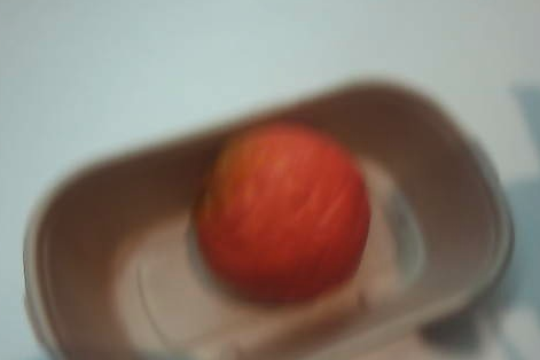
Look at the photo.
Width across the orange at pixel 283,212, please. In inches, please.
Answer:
Probably around 2.6 inches.
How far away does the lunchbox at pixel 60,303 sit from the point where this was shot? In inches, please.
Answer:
7.8 inches, roughly.
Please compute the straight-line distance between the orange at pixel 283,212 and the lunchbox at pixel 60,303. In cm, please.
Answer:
The distance is about 9.2 centimeters.
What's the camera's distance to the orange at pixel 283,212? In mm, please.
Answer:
183 millimeters, roughly.
